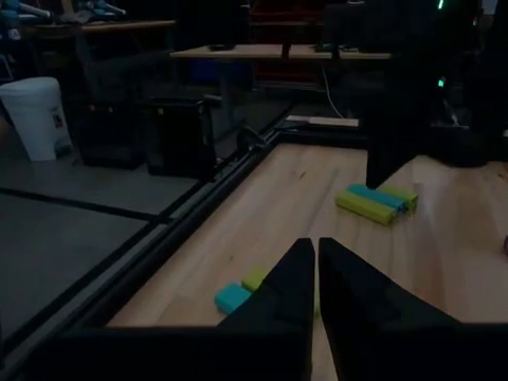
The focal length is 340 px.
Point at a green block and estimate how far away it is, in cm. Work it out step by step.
Pixel: (370, 210)
Edge pixels: (335, 197), (393, 218)
Apparent size = √((393 - 335)² + (218 - 197)²) = 62 px
Actual size ≈ 7.9 cm
Depth = focal length × actual size / apparent size = 340 × 7.9 / 62 = 43.3 cm
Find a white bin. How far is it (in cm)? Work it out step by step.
Pixel: (30, 95)
Edge pixels: (25, 80), (41, 160)
Apparent size = √((41 - 25)² + (160 - 80)²) = 82 px
Actual size ≈ 64.5 cm
Depth = focal length × actual size / apparent size = 340 × 64.5 / 82 = 267.4 cm
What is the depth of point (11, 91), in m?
2.603
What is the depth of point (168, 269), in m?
0.354
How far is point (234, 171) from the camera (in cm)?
52.1
